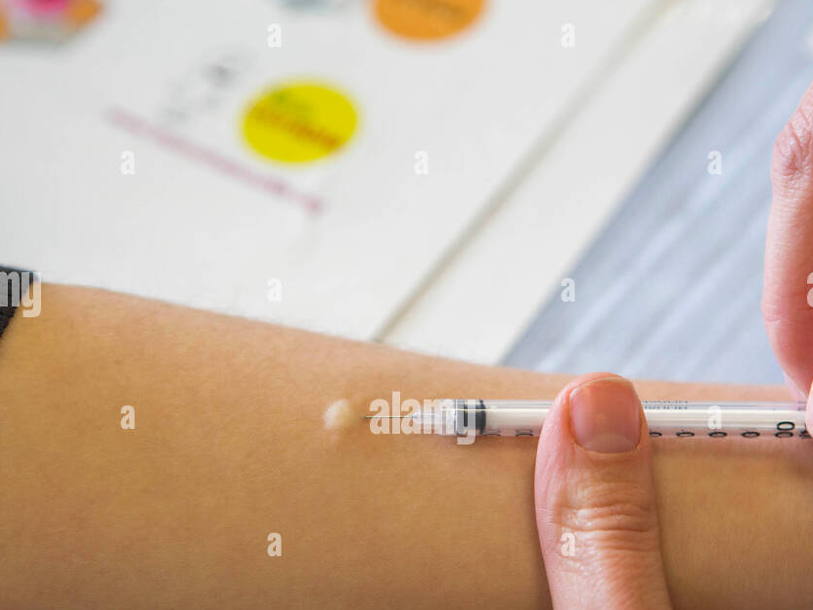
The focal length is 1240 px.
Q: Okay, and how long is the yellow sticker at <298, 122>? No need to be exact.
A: About 28mm
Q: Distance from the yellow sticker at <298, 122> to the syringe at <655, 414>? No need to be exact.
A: About 129mm
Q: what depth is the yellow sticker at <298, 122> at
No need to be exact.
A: About 310mm
